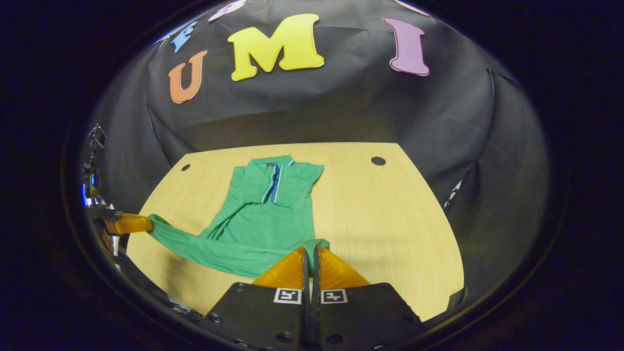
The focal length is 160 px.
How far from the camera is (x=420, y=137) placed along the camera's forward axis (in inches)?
20.00

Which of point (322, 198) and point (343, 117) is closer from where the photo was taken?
point (322, 198)

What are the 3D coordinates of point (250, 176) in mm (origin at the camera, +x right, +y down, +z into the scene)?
(-203, -14, 479)

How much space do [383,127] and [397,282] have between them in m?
0.58

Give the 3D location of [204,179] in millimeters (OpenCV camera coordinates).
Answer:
(-414, -1, 487)

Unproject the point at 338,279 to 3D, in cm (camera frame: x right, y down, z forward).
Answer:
(1.7, 7.4, 8.3)

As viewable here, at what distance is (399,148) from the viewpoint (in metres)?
0.57

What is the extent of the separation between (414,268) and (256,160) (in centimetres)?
61.1

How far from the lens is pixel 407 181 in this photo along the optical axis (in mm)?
422

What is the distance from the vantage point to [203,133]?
583 mm

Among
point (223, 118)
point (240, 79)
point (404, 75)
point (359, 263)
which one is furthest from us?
point (223, 118)

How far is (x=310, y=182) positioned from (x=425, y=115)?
20.81 inches

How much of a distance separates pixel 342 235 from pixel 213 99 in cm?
72.0

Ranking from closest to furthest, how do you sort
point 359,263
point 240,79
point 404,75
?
point 359,263, point 404,75, point 240,79

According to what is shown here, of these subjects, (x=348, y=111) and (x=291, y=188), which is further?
(x=348, y=111)

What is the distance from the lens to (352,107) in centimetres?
48.1

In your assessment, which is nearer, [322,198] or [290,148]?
[322,198]

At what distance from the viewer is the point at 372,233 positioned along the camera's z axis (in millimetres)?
307

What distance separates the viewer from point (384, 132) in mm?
556

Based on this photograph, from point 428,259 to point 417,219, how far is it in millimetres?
125

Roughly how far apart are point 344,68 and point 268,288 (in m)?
0.58

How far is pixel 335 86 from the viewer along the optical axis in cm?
42.4

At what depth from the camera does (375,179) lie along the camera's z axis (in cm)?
44.2
